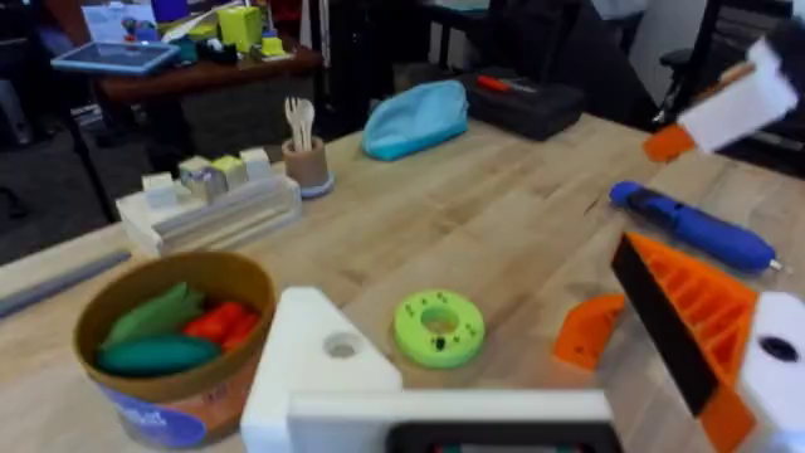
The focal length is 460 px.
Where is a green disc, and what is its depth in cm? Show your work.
Location: (437, 318)
Edge pixels: (395, 335), (483, 322)
Size in the image = sqrt((483 - 395)**2 + (335 - 322)**2) = 89 px
True size ~ 8.8 cm
Distance = focal length * true size / size in the image = 460 * 8.8 / 89 = 45.5 cm
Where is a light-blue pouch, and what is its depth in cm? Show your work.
Location: (418, 120)
Edge pixels: (404, 92), (424, 148)
Size in the image = sqrt((424 - 404)**2 + (148 - 92)**2) = 59 px
True size ~ 9.7 cm
Distance = focal length * true size / size in the image = 460 * 9.7 / 59 = 75.6 cm
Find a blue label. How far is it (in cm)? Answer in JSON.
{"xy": [174, 429], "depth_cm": 32.7}
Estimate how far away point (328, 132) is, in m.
2.379
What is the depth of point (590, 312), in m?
0.396
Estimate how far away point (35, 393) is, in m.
0.387
